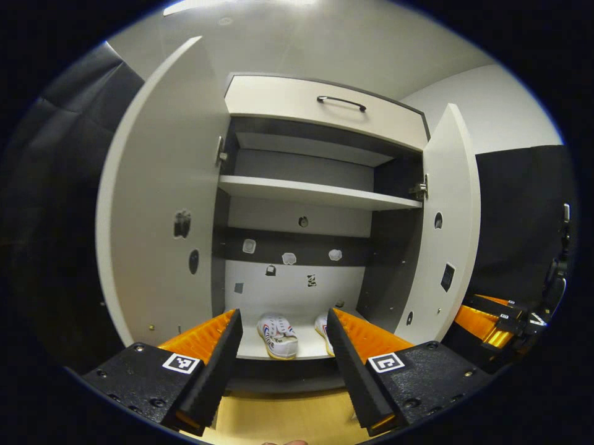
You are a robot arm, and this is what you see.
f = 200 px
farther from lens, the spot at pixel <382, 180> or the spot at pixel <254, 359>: the spot at pixel <382, 180>
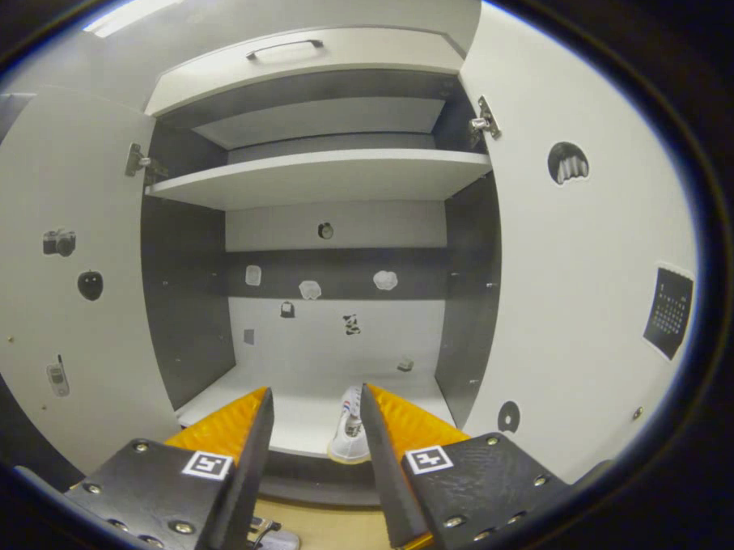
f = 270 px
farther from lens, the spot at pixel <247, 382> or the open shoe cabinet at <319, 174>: the spot at pixel <247, 382>
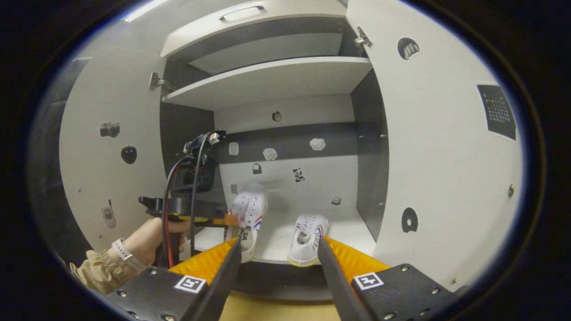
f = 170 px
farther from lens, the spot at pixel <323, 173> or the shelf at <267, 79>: the spot at pixel <323, 173>
